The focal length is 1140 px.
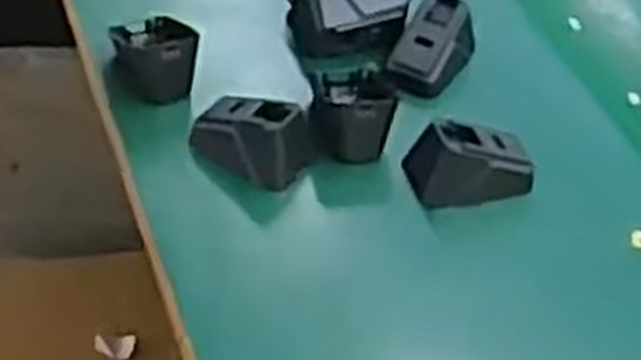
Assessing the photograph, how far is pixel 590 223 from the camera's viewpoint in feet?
2.176

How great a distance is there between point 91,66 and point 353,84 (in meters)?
0.170

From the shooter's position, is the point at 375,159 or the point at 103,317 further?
the point at 103,317

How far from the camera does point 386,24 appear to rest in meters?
0.729

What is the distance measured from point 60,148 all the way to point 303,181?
0.397m

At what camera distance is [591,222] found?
663mm

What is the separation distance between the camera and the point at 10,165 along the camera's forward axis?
3.312ft

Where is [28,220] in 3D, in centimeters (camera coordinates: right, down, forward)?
(-27.2, 3.8, 105.4)

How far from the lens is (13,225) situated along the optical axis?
1057 mm

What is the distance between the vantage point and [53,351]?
0.957m

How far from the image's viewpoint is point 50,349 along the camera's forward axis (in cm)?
95.7

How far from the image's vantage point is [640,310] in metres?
0.638

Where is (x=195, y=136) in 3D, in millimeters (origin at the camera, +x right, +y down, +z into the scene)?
(-75, -26, 687)

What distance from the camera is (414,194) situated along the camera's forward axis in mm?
675

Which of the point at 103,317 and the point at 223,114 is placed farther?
the point at 103,317

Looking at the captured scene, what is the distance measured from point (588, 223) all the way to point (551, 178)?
0.114ft

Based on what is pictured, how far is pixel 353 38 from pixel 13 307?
1.414 feet

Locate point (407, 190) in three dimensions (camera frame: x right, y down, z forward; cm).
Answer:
(5.0, 0.6, 67.6)

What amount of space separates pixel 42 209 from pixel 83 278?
83 millimetres

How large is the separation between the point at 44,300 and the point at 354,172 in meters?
0.420
